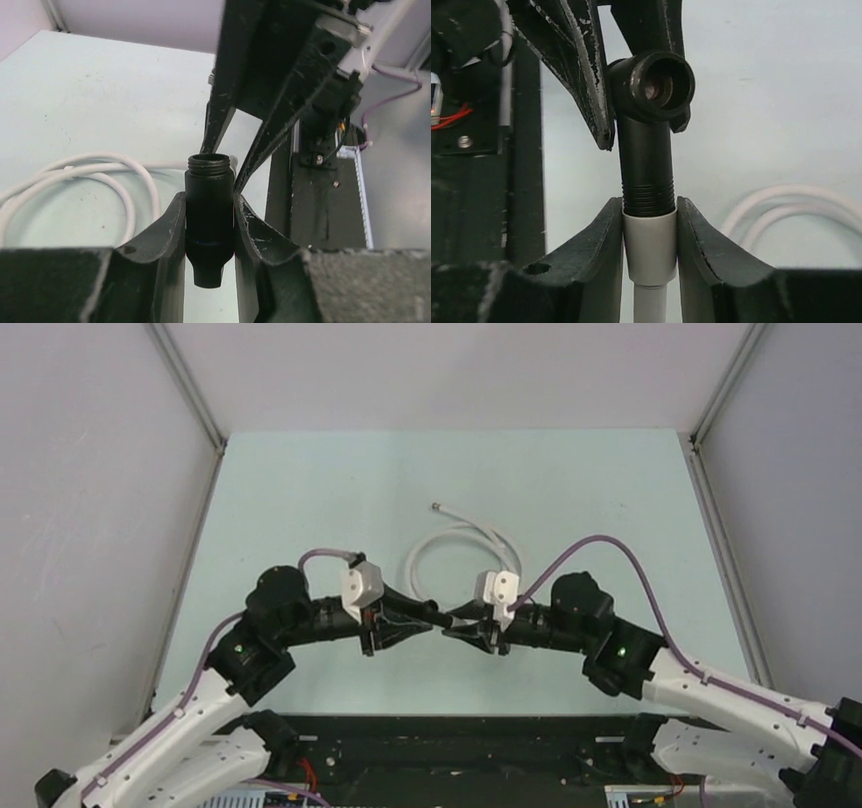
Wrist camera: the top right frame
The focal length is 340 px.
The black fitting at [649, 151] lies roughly 3.7 cm from the fingertips.
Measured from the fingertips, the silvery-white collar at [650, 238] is 2.6 cm away.
